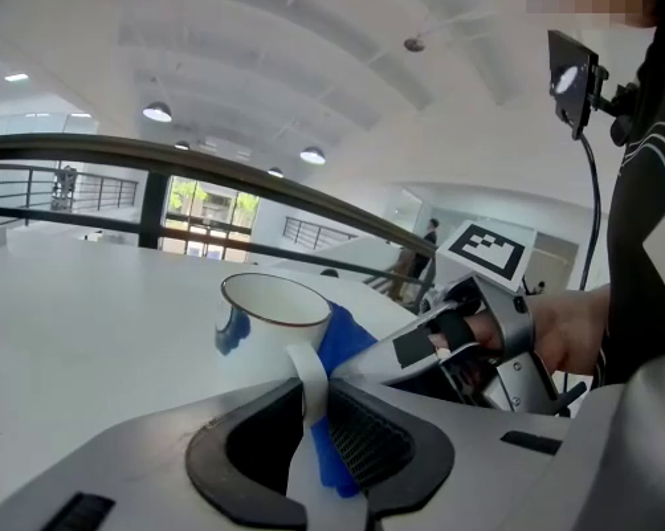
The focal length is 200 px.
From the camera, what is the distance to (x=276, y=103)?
3.214 m

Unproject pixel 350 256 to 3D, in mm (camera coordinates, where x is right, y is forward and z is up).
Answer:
(223, 2490, 116)

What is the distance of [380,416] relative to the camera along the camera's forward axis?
2.49 inches

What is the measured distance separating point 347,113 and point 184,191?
4.309 m

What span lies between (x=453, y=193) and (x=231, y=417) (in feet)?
13.429

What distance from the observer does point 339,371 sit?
0.426ft

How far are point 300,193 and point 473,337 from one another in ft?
1.977

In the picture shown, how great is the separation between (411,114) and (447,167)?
46.60 inches

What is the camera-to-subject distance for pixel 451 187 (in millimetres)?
3041

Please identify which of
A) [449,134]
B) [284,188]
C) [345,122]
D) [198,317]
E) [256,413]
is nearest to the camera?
[256,413]

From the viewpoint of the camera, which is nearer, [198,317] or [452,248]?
[452,248]

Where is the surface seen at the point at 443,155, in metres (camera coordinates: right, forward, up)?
(1.811, 2.905, 1.796)

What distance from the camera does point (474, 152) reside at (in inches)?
101.07

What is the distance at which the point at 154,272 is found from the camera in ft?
0.914

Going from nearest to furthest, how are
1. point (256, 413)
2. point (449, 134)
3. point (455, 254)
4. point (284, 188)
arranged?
1. point (256, 413)
2. point (455, 254)
3. point (284, 188)
4. point (449, 134)

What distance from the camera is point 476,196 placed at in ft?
9.852

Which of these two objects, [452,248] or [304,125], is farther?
[304,125]

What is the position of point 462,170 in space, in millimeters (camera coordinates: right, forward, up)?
(2035, 2745, 1496)

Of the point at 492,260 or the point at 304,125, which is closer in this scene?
the point at 492,260

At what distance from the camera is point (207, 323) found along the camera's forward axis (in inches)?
8.51

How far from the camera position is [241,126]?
384.7cm

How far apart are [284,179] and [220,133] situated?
5.190 metres

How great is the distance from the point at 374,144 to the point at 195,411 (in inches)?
176.95
